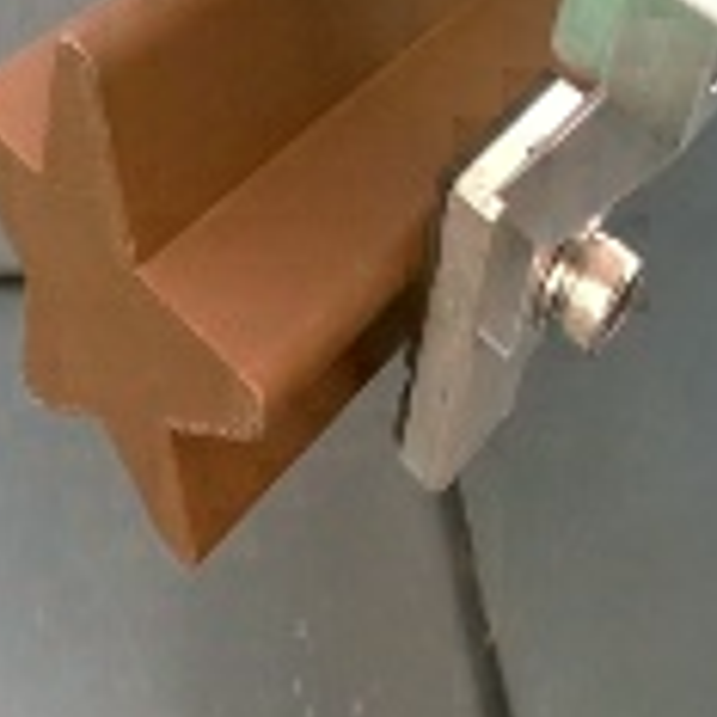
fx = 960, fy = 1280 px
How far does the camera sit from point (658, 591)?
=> 253 millimeters.
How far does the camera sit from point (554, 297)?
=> 116 millimeters.
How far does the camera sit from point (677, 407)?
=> 268 millimeters.
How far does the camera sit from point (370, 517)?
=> 305 millimeters.
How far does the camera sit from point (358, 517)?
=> 304 millimeters.
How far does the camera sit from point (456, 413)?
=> 126 millimeters.
